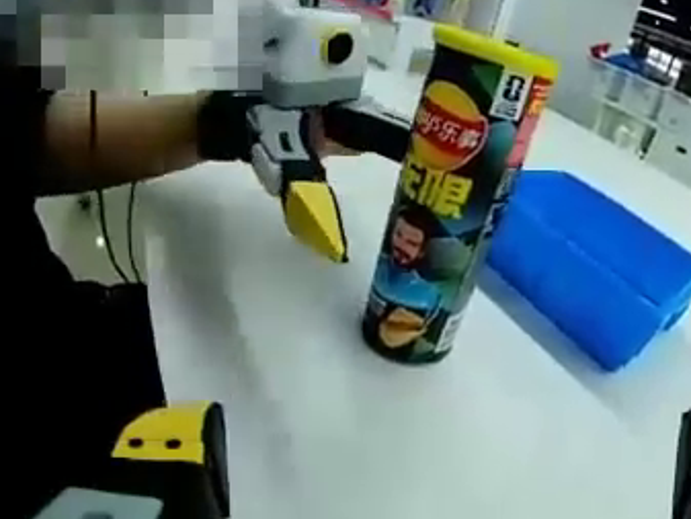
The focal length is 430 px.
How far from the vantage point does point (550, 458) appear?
0.765 feet

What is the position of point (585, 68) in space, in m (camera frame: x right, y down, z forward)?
(1.597, -1.298, 2.406)

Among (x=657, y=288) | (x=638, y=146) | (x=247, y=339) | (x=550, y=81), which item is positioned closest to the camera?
(x=550, y=81)

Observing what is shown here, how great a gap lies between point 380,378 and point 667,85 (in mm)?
2791

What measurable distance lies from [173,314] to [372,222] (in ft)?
0.750

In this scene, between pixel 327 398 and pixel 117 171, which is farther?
pixel 117 171

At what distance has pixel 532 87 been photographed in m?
0.178

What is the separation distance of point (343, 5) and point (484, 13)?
1.622 ft

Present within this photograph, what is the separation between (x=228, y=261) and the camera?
351 mm

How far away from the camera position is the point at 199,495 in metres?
0.077

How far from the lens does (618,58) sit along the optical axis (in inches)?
86.39

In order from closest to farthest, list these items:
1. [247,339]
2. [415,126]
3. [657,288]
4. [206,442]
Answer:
1. [206,442]
2. [415,126]
3. [247,339]
4. [657,288]

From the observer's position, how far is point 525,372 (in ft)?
0.976

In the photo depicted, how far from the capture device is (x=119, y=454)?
0.282 ft

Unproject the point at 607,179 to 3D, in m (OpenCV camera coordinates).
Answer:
(0.526, -0.155, 0.747)

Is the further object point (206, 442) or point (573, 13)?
point (573, 13)

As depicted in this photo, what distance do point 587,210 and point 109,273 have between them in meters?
1.398

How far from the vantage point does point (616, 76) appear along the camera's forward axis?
219.3 centimetres

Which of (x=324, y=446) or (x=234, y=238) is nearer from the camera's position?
(x=324, y=446)

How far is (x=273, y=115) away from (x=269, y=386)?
170 millimetres

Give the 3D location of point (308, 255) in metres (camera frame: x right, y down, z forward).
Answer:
(-0.032, -0.003, 0.377)

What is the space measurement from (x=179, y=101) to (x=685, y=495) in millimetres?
402

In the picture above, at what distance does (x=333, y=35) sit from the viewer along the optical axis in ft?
0.842
